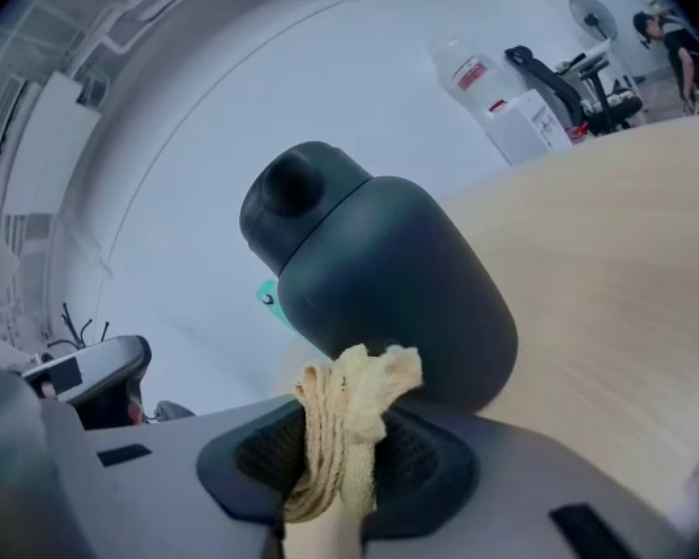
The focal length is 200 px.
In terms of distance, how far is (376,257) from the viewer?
10.0 centimetres

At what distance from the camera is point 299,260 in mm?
110

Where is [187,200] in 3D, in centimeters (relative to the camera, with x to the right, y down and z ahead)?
(-92.7, -47.8, 91.6)

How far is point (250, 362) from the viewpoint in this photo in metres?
1.095

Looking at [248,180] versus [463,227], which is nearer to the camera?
[463,227]

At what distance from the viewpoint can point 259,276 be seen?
1.014 metres

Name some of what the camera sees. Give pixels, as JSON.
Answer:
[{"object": "cloth", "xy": [336, 481]}]

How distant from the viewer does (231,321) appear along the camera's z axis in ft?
3.437

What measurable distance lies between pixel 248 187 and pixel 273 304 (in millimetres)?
829

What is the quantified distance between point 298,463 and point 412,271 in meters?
0.122

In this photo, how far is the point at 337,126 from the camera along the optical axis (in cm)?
90.6

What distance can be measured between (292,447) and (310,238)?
112 mm

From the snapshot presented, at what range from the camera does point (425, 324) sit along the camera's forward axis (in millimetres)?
106

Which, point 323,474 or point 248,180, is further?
point 248,180

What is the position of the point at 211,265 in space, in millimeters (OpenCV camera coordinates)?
(-786, -89, 989)

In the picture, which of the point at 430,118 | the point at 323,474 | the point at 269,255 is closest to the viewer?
the point at 323,474

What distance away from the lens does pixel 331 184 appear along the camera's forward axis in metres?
0.107

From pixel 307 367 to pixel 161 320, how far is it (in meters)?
1.587
